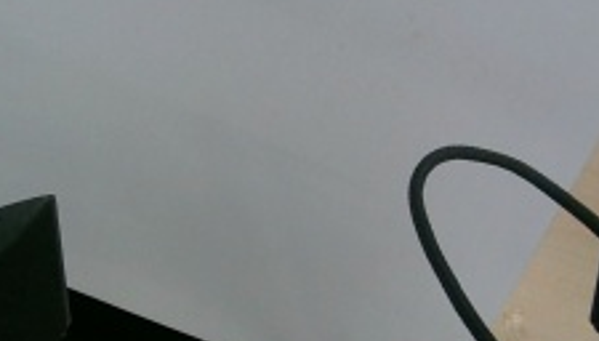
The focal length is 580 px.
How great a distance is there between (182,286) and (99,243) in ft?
0.172

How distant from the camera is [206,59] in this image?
0.300 meters

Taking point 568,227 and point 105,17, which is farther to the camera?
point 568,227

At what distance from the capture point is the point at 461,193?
0.323 m

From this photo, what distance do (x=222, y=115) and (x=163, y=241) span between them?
0.258 feet

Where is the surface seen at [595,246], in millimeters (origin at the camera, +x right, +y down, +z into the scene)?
(176, 45, 351)

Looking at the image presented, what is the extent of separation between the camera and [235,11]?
0.295 meters

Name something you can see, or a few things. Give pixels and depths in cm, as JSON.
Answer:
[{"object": "sheet", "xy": [177, 65], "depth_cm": 30.0}]

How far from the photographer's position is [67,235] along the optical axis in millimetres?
319

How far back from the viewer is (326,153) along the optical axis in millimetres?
314

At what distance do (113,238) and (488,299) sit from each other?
218 millimetres

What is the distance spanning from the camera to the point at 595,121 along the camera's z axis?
316 mm

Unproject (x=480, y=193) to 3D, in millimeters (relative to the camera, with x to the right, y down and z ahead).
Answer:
(99, 13, 323)

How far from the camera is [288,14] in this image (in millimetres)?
296

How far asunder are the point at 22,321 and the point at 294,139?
0.240 m

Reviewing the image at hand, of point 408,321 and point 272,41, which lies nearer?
point 272,41

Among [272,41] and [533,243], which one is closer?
[272,41]

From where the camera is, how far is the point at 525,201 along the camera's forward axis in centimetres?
32.5
